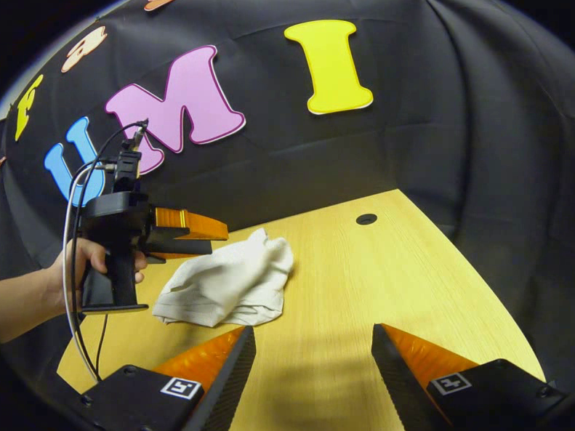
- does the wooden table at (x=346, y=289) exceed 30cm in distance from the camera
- Yes
